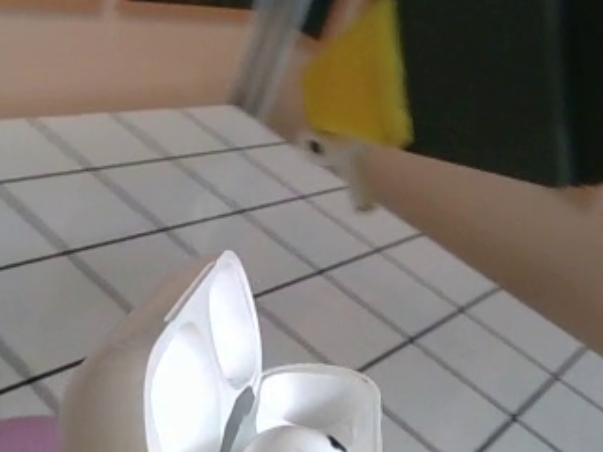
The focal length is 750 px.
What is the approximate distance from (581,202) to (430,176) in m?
0.166

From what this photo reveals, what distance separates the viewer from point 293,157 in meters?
0.863

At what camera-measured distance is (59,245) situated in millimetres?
544

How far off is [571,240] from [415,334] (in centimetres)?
25.5

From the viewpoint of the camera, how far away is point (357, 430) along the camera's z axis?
0.105 metres

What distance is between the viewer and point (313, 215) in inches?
29.49

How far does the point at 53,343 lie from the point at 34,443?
0.338 ft

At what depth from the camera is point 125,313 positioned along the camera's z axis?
0.504 meters

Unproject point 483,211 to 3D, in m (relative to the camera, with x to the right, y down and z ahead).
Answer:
(0.197, -0.014, 0.830)

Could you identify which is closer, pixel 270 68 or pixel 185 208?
pixel 185 208

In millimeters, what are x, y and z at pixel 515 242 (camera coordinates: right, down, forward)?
(229, 18, 818)

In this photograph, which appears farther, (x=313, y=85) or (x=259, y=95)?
(x=259, y=95)

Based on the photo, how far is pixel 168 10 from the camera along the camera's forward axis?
2.614 feet

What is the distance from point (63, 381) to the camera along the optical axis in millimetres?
426

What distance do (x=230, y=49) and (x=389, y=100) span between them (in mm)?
779

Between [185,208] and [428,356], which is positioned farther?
[185,208]

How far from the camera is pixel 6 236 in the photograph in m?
0.528

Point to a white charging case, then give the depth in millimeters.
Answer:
(309,392), 114 millimeters
